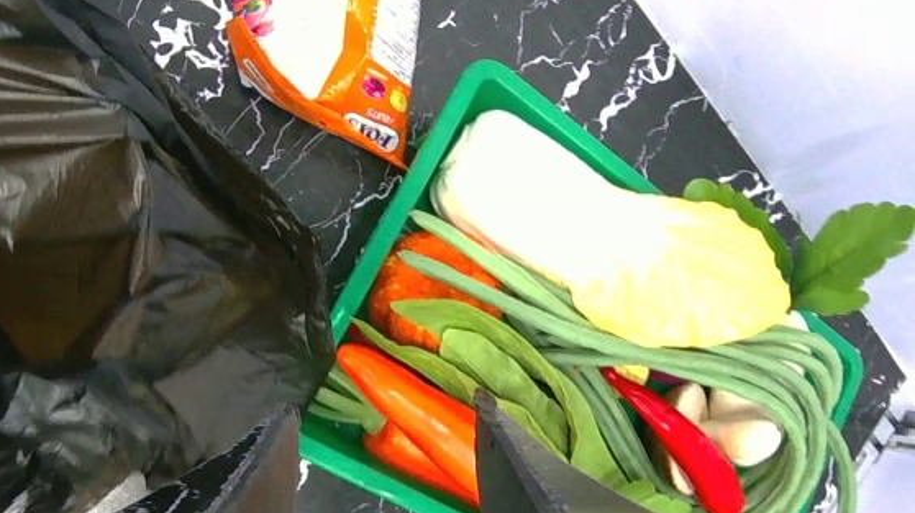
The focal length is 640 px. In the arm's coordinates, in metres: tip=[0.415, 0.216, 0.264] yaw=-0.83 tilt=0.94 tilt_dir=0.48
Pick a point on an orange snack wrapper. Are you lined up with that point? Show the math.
Orange snack wrapper: pixel (322, 30)
Spot straight below the gripper: (255, 384)
Offset right in the image ≈ 0.030 m
Offset up in the image ≈ 0.196 m
Image right, in the arm's axes = (cos(yaw), sin(yaw)) = (cos(-0.83), sin(-0.83)) = (0.675, -0.738)
Image up, in the arm's axes = (-sin(yaw), cos(yaw)) = (0.738, 0.675)
Move = offset right × image right + offset up × image up = 0.030 × (0.675, -0.738) + 0.196 × (0.738, 0.675) = (0.165, 0.110) m
Target = tip + move = (0.415, 0.216) + (0.165, 0.110) = (0.580, 0.326) m
Distance to move = √(0.165² + 0.110²) = 0.198 m
Lined up (within 0.02 m)? 0.198 ≥ 0.02, so no
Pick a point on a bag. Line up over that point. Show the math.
Bag: pixel (2, 249)
Spot straight below the gripper: (255, 384)
Offset right in the image ≈ -0.078 m
Offset up in the image ≈ 0.036 m
Image right, in the arm's axes = (cos(yaw), sin(yaw)) = (cos(-0.83), sin(-0.83)) = (0.675, -0.738)
Image up, in the arm's axes = (-sin(yaw), cos(yaw)) = (0.738, 0.675)
Move = offset right × image right + offset up × image up = -0.078 × (0.675, -0.738) + 0.036 × (0.738, 0.675) = (-0.026, 0.082) m
Target = tip + move = (0.415, 0.216) + (-0.026, 0.082) = (0.389, 0.298) m
Distance to move = √((-0.026)² + 0.082²) = 0.086 m
Lined up already (within 0.02 m)? 0.086 ≥ 0.02, so no
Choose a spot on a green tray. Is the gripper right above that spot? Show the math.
Green tray: pixel (491, 86)
Spot straight below the gripper: (255, 384)
Offset right in the image ≈ 0.125 m
Offset up in the image ≈ 0.171 m
Image right, in the arm's axes = (cos(yaw), sin(yaw)) = (cos(-0.83), sin(-0.83)) = (0.675, -0.738)
Image up, in the arm's axes = (-sin(yaw), cos(yaw)) = (0.738, 0.675)
Move = offset right × image right + offset up × image up = 0.125 × (0.675, -0.738) + 0.171 × (0.738, 0.675) = (0.211, 0.023) m
Target = tip + move = (0.415, 0.216) + (0.211, 0.023) = (0.626, 0.239) m
Distance to move = √(0.211² + 0.023²) = 0.212 m
Lined up (within 0.02 m)? 0.212 ≥ 0.02, so no
